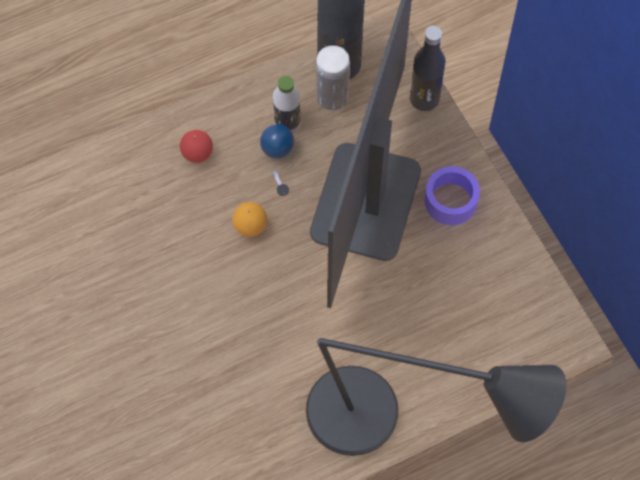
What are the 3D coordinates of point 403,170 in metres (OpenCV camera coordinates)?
(0.159, -0.132, 2.694)

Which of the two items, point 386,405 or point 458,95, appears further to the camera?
point 458,95

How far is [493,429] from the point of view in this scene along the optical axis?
3.29 meters

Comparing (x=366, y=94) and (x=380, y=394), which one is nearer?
(x=380, y=394)

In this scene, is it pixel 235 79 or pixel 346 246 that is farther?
pixel 235 79

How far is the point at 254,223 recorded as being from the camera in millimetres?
2599

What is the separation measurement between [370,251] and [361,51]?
405 millimetres

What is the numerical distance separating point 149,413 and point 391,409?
0.43 metres

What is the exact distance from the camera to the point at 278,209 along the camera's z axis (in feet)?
8.76

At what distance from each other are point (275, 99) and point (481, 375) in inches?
30.09

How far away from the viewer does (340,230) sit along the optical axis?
231.5cm

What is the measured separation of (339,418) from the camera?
2479mm

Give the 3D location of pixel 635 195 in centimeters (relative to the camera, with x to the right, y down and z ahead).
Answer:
(65.9, -9.3, 295.4)

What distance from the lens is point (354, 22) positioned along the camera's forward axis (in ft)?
8.56

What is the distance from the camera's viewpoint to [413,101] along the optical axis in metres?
2.75

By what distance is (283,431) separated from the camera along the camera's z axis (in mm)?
2488

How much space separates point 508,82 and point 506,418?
1386 millimetres
